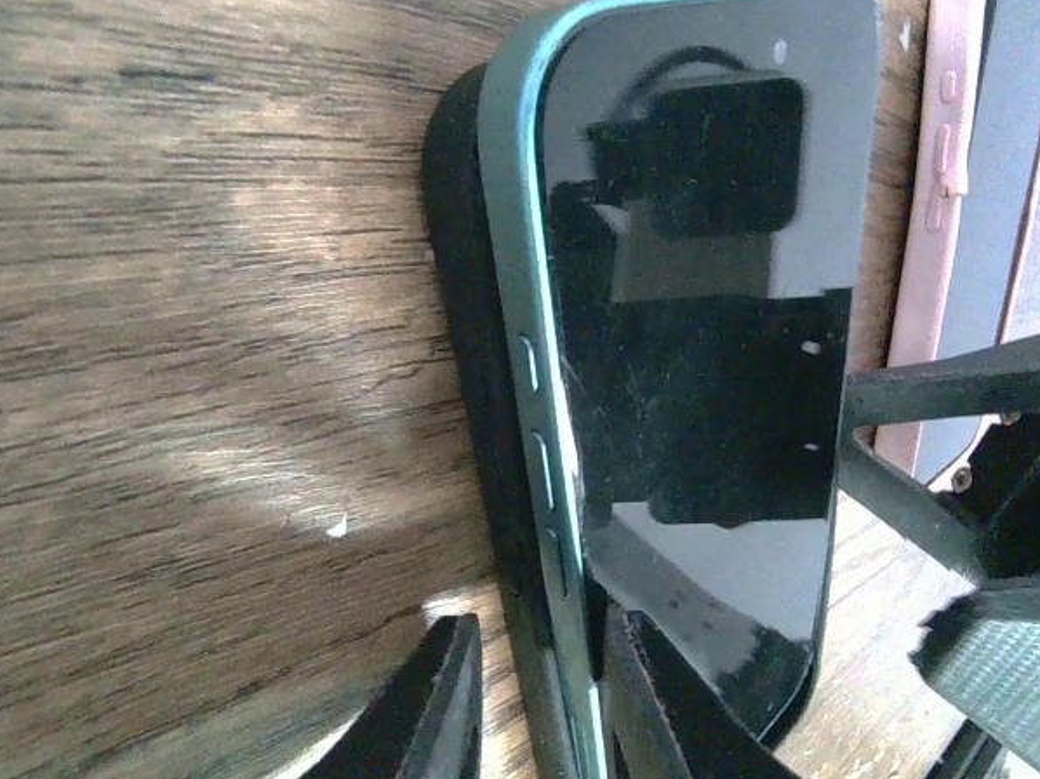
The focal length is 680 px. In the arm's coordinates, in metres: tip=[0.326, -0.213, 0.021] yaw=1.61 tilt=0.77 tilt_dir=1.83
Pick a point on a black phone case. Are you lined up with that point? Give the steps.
Black phone case: at (453, 244)
Going straight down, the gripper lands at: (504, 630)
Offset right in the picture: about -0.006 m
Offset up in the picture: about 0.055 m
Picture right, in the arm's axes = (cos(yaw), sin(yaw)) = (cos(1.61), sin(1.61)) = (-0.039, 0.999)
Picture up, in the arm's axes = (-sin(yaw), cos(yaw)) = (-0.999, -0.039)
Move = offset right * picture right + offset up * picture up = -0.006 * (-0.039, 0.999) + 0.055 * (-0.999, -0.039) = (-0.055, -0.008) m
Target = tip + move = (0.326, -0.213) + (-0.055, -0.008) = (0.271, -0.221) m
Distance to move = sqrt((-0.055)^2 + (-0.008)^2) = 0.056 m
Lined up (within 0.02 m)? 0.056 >= 0.02, so no
